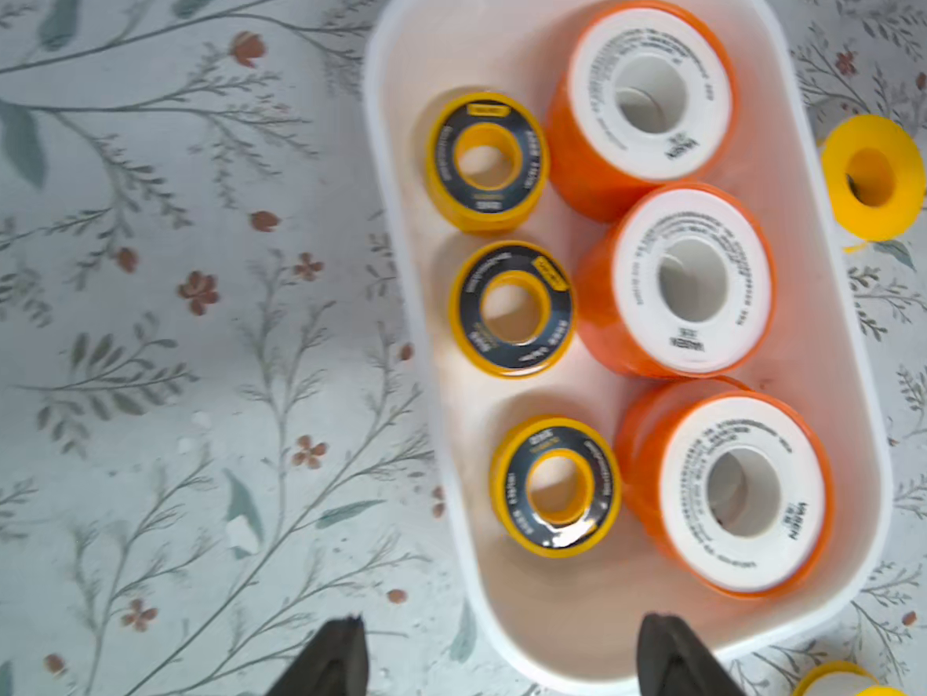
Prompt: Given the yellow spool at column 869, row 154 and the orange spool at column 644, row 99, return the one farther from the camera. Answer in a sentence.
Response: Ranking the yellow spool at column 869, row 154 and the orange spool at column 644, row 99 by depth, the farther comes out as the yellow spool.

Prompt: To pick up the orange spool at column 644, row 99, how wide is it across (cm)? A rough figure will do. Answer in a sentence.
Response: The true width of the orange spool at column 644, row 99 is 7 cm.

